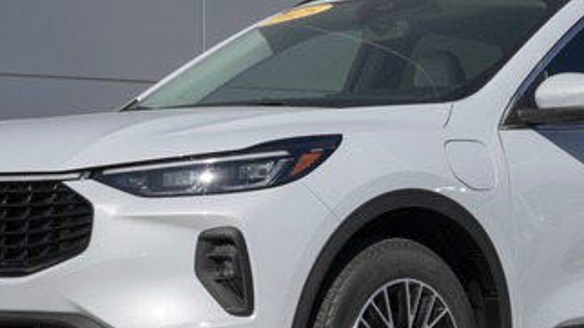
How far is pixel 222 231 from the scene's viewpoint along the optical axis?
27.1 feet

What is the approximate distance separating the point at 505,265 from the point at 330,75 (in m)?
1.11

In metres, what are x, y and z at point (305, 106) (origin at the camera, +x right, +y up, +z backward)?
(0.05, 0.21, -9.13)

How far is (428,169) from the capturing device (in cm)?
876

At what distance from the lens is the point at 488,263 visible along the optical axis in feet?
29.4

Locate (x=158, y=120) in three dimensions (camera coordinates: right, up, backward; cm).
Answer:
(-47, 15, -882)

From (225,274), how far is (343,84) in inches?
57.0

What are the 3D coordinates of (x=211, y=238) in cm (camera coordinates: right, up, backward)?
(-27, -24, -828)

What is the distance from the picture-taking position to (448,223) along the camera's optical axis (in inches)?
352

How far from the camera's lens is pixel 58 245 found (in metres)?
8.45

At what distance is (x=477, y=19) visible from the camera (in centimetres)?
975

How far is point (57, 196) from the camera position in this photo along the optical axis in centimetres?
848

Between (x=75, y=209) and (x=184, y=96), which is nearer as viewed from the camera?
(x=75, y=209)

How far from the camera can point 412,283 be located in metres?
8.71

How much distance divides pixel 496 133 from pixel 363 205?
776mm

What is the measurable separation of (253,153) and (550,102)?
1.26 meters

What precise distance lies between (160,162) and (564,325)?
1745 millimetres

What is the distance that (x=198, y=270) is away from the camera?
8.29 meters

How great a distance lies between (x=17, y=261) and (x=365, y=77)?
5.66 ft

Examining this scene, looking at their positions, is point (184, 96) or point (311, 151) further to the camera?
point (184, 96)
